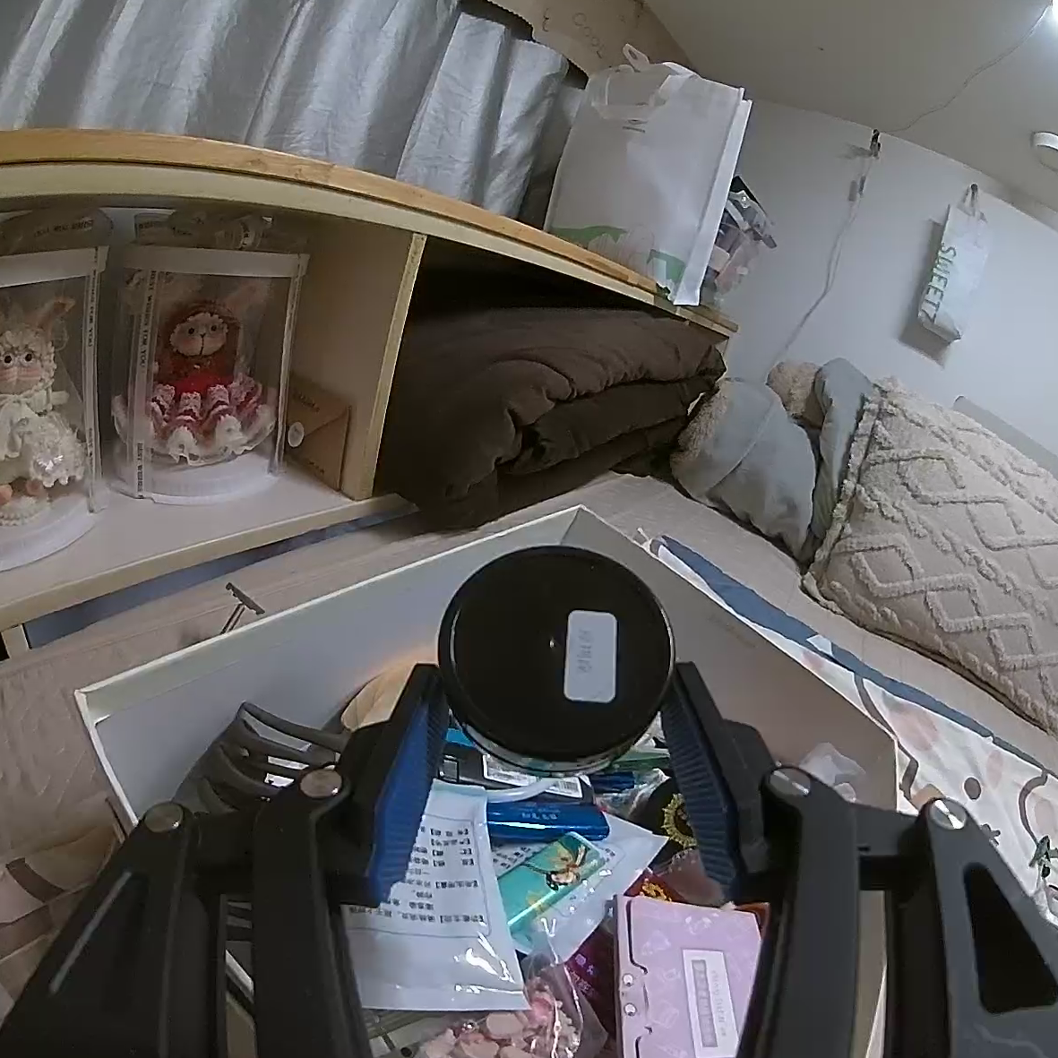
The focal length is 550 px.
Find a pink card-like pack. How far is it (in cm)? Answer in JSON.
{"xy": [687, 964], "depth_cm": 14.8}
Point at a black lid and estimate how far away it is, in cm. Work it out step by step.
Location: (503, 628)
Edge pixels: (439, 669), (673, 646)
Size in pixels = √((673 − 439)² + (669 − 646)²) = 235 px
True size ≈ 4.7 cm
Depth = focal length × true size ÷ size in pixels = 550 × 4.7 ÷ 235 = 11.0 cm
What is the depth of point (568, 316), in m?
0.627
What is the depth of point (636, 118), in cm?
60.6
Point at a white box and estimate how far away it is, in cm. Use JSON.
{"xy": [304, 660], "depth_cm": 19.6}
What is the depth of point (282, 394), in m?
0.448
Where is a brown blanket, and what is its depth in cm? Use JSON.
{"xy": [512, 406], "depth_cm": 48.8}
